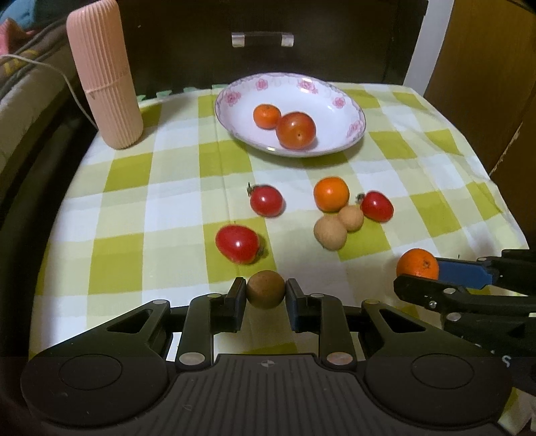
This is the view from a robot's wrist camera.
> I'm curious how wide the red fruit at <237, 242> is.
0.04 meters.
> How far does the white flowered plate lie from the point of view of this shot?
0.30 meters.
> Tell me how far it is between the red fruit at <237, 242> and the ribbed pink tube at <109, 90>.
0.21 meters.
